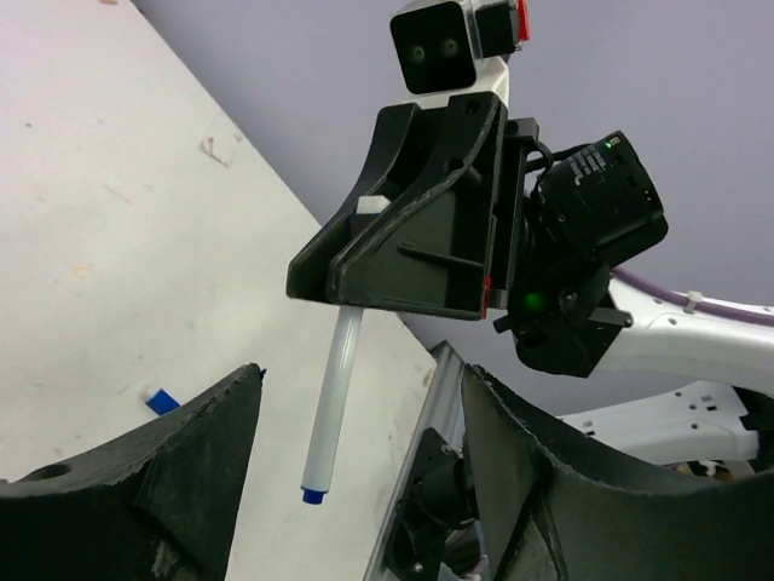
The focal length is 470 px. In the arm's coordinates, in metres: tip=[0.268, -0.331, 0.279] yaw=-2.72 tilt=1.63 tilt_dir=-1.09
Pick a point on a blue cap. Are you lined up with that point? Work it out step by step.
Blue cap: pixel (312, 496)
Spot straight below the gripper: (315, 406)
Offset right in the image ≈ 0.013 m
Offset up in the image ≈ -0.022 m
Image right, in the arm's axes = (cos(yaw), sin(yaw)) = (cos(-2.72), sin(-2.72)) = (-0.912, -0.409)
Image up, in the arm's axes = (-sin(yaw), cos(yaw)) = (0.409, -0.912)
Move = offset right × image right + offset up × image up = 0.013 × (-0.912, -0.409) + (-0.022) × (0.409, -0.912) = (-0.021, 0.015) m
New position = tip + move = (0.268, -0.331) + (-0.021, 0.015) = (0.247, -0.316) m
Distance to move = √((-0.021)² + 0.015²) = 0.026 m
Lined up (within 0.02 m)? 0.026 ≥ 0.02, so no
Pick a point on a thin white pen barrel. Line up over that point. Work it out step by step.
Thin white pen barrel: pixel (318, 472)
Spot straight below the gripper: (315, 406)
Offset right in the image ≈ 0.010 m
Offset up in the image ≈ -0.017 m
Image right, in the arm's axes = (cos(yaw), sin(yaw)) = (cos(-2.72), sin(-2.72)) = (-0.912, -0.409)
Image up, in the arm's axes = (-sin(yaw), cos(yaw)) = (0.409, -0.912)
Move = offset right × image right + offset up × image up = 0.010 × (-0.912, -0.409) + (-0.017) × (0.409, -0.912) = (-0.016, 0.011) m
New position = tip + move = (0.268, -0.331) + (-0.016, 0.011) = (0.252, -0.320) m
Distance to move = √((-0.016)² + 0.011²) = 0.019 m
Lined up before the move (within 0.02 m)? 0.019 < 0.02, so yes
